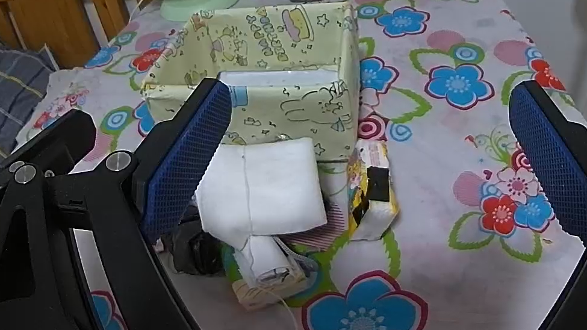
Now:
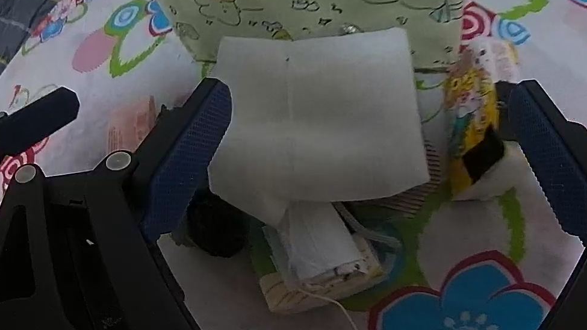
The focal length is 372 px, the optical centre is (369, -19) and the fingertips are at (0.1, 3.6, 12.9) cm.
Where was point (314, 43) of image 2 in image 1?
[258, 147]
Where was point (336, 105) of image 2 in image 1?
[272, 181]
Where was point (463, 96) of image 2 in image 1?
[353, 177]
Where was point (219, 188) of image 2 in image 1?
[206, 227]
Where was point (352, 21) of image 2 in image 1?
[282, 132]
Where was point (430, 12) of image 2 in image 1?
[331, 125]
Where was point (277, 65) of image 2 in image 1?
[237, 159]
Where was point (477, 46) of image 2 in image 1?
[359, 146]
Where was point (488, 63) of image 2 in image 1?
[364, 156]
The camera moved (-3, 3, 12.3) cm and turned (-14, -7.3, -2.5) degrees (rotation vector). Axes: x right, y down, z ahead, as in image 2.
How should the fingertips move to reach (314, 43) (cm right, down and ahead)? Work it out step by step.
In image 1: (258, 147)
Lens distortion: too large to triangulate
Estimated depth ≈ 15.8 cm
Right of the camera = (x − centre x) × depth / focal length = (314 − 369) × 15.8 / 372 = -2.3 cm
Down from the camera = (y − centre y) × depth / focal length = (43 − (-19)) × 15.8 / 372 = 2.6 cm
Offset = (right, down, depth) − fingertips = (-2.3, 2.6, 15.8) − (0.1, 3.6, 12.9) = (-2.4, -1.0, 2.9) cm
Is that point where the fingertips would close? no
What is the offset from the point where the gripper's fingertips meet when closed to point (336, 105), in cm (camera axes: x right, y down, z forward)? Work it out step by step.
In image 1: (272, 181)
Lens distortion: too large to triangulate
Estimated depth ≈ 13.9 cm
Right of the camera ≈ -1.3 cm
Down from the camera ≈ 4.9 cm
Offset = (right, down, depth) − fingertips = (-1.3, 4.9, 13.9) − (0.1, 3.6, 12.9) = (-1.4, 1.3, 1.0) cm
Is that point where the fingertips would close? maybe
